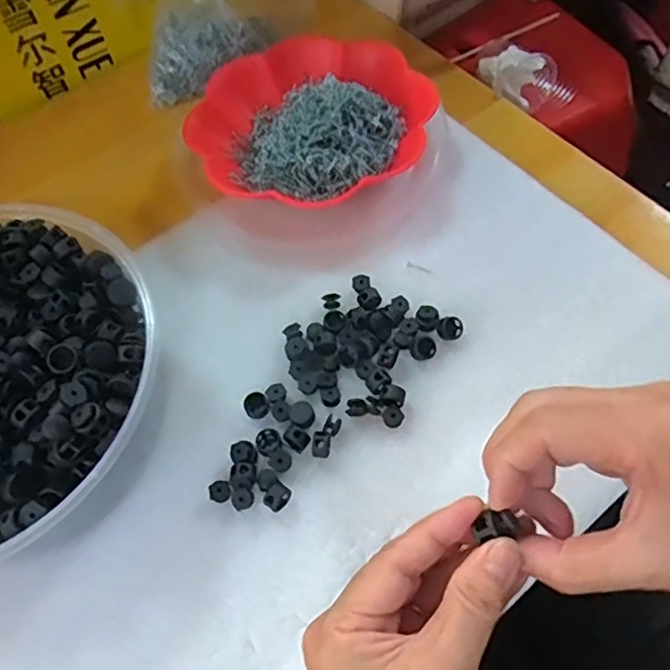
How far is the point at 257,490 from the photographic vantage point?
1.356 feet

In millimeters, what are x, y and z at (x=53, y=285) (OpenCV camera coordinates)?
(-188, -33, 404)

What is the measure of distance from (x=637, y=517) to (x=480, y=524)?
0.197 feet

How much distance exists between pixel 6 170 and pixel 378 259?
44.1 centimetres

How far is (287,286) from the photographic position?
0.493 metres

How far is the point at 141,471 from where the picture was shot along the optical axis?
1.393 feet

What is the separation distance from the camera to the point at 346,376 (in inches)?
17.54

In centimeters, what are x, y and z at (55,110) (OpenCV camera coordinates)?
(-30.6, -24.6, 66.1)

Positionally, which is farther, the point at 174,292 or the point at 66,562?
the point at 174,292

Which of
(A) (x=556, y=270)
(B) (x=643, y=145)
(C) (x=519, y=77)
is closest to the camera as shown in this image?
(A) (x=556, y=270)

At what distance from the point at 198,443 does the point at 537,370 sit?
25.1 centimetres

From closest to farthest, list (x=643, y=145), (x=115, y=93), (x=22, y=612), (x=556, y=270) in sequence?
(x=22, y=612), (x=556, y=270), (x=115, y=93), (x=643, y=145)

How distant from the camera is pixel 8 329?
1.241ft

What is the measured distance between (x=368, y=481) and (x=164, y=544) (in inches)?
5.66

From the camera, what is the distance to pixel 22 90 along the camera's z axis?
2.076 ft

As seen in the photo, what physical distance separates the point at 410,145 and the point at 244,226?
15.6cm

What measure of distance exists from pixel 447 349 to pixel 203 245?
22.5 cm

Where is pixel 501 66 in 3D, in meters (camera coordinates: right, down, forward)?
(0.170, -0.273, 0.615)

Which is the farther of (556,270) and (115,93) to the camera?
(115,93)

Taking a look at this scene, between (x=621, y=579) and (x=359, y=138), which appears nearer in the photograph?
(x=621, y=579)

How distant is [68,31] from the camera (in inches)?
24.22

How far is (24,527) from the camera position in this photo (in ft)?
1.091

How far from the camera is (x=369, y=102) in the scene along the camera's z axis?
1.699ft
